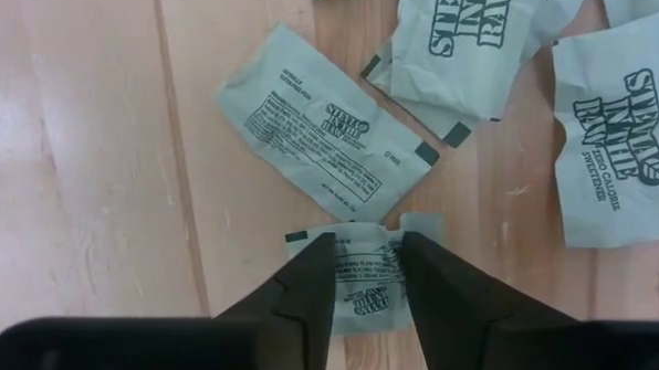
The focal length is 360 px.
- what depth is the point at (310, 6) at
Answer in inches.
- 4.0 in
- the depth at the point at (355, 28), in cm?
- 10.0 cm
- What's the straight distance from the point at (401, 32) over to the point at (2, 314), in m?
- 0.161 m
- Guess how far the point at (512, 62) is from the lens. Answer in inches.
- 3.6 in
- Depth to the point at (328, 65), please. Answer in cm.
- 10.0 cm
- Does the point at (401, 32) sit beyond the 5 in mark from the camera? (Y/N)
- N
